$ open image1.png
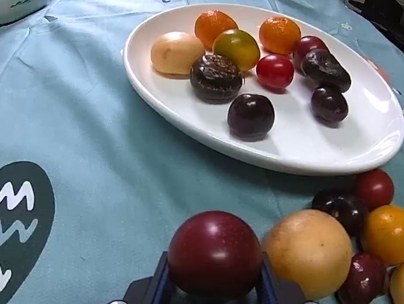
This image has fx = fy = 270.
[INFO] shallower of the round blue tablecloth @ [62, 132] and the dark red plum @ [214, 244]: the dark red plum
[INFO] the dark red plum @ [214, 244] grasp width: 37 mm
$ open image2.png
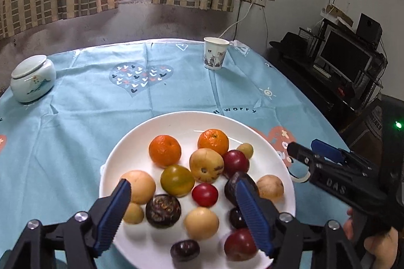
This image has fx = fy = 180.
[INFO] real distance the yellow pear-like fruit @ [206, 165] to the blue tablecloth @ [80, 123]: 238 mm
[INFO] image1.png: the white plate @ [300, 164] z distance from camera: 134 mm
